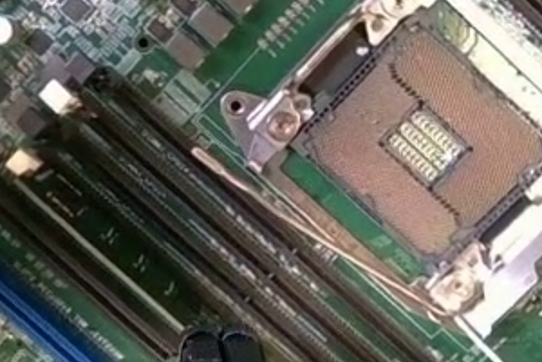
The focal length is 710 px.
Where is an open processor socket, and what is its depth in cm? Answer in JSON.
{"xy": [429, 142], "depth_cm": 20.3}
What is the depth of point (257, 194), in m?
0.189
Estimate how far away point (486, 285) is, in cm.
20.0
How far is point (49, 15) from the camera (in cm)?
20.8
